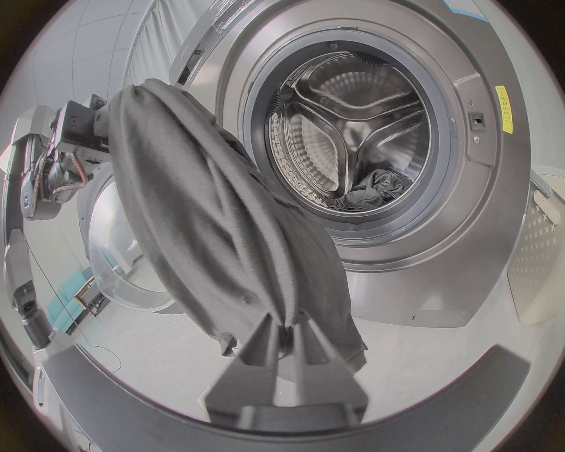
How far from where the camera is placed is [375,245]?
0.24 meters

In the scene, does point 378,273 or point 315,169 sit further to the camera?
point 315,169

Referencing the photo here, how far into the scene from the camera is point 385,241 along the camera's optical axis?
22.1cm

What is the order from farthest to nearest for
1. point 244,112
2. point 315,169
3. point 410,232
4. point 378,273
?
point 315,169 → point 378,273 → point 244,112 → point 410,232

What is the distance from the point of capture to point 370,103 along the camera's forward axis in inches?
12.33

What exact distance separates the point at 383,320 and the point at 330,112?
2.008ft

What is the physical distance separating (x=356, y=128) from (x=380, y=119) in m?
0.07

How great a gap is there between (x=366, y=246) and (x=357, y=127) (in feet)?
1.14

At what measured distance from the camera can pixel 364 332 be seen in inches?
13.79

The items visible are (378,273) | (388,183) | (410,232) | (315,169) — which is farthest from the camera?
(315,169)

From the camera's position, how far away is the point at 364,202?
0.31m

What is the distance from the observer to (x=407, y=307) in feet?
0.86

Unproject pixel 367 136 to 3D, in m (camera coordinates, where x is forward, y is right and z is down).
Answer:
(0.366, 0.240, -0.257)

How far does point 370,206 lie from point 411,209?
129mm

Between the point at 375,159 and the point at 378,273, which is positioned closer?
the point at 378,273

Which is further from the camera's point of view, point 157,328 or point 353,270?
point 157,328

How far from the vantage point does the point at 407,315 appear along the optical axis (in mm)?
273

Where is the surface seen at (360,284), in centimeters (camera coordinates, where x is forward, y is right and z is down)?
(30.3, 16.8, 12.9)

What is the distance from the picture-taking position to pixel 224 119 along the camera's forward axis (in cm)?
25.4

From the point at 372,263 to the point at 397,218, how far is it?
0.336 feet

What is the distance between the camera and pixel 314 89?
37.2 cm

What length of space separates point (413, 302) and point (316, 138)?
1.759ft

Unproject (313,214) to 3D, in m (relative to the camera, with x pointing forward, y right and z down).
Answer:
(0.345, 0.069, -0.027)
